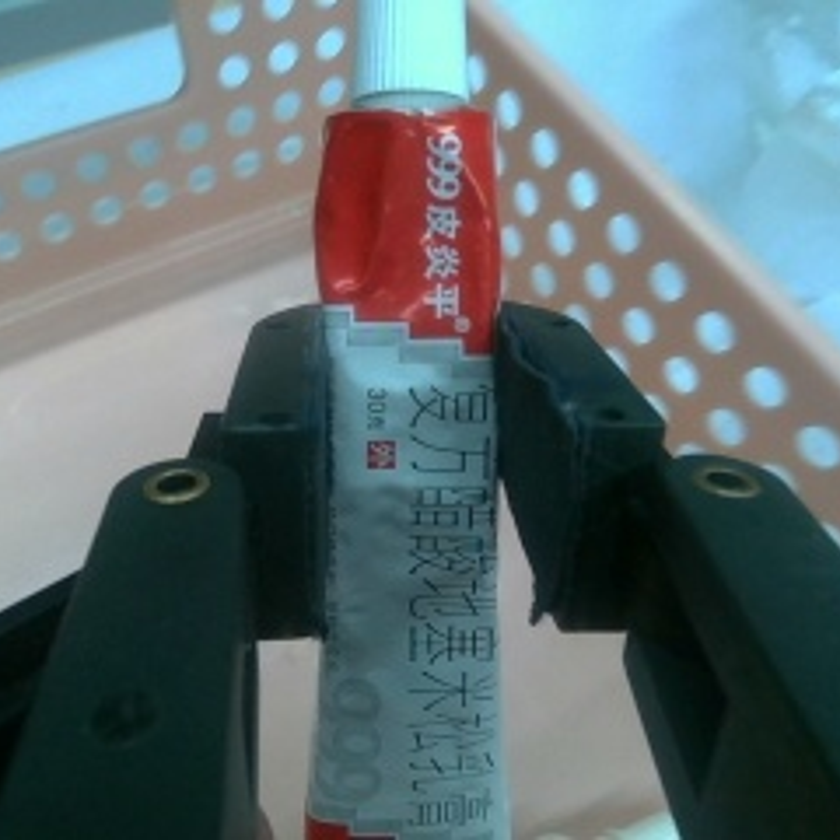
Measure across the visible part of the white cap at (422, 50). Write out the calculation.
Physical size ≈ 1.3 cm
Edges: (358, 50), (467, 50)
Apparent size = 467 - 358 = 109 px
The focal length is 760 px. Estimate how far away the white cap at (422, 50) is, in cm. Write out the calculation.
Distance from the camera = focal length × physical size / apparent size = 760 × 1.3 / 109 = 9.1 cm
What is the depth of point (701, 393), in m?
0.165
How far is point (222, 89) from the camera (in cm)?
20.9
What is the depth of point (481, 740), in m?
0.096
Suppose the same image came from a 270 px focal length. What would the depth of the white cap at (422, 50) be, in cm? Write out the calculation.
Distance from the camera = focal length × physical size / apparent size = 270 × 1.3 / 109 = 3.2 cm
